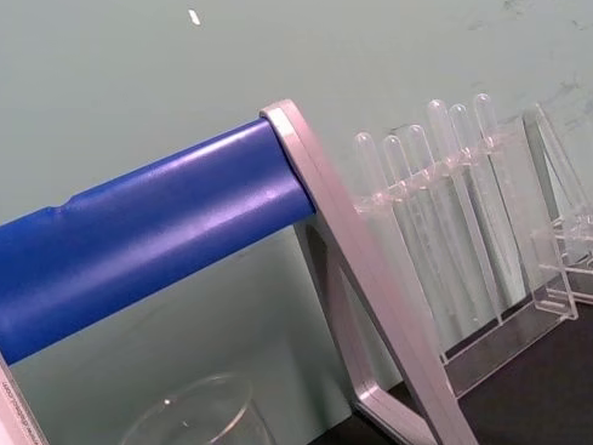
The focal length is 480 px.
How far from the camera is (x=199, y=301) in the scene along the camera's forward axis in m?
0.39

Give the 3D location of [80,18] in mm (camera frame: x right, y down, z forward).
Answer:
(-155, -147, 356)

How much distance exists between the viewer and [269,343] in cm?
42.0

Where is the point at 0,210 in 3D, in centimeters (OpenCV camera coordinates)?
(-21.0, -0.8, 35.0)

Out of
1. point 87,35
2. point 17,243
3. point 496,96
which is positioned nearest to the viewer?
point 17,243

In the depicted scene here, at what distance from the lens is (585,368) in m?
0.36

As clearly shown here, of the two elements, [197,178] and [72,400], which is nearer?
[197,178]

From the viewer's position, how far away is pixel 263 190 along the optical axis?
28.8 cm

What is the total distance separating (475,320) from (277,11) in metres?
0.34

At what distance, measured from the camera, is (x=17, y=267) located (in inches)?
9.66

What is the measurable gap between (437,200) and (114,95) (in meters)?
0.29

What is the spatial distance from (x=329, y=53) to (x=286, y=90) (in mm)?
53

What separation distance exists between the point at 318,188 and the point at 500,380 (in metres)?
0.24

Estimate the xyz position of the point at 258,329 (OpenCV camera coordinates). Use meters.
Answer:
(-0.032, 0.092, 0.414)

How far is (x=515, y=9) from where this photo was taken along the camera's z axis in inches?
19.52

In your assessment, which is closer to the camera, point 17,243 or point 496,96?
point 17,243

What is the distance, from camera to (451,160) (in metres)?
0.43

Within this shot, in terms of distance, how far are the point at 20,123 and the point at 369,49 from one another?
0.29 meters

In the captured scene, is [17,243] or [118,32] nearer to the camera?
[17,243]

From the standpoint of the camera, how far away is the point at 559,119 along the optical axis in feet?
1.74

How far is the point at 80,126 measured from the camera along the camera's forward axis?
361 millimetres

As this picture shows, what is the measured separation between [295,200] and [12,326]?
162mm

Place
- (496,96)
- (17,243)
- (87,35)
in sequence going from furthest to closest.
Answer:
(496,96) → (87,35) → (17,243)
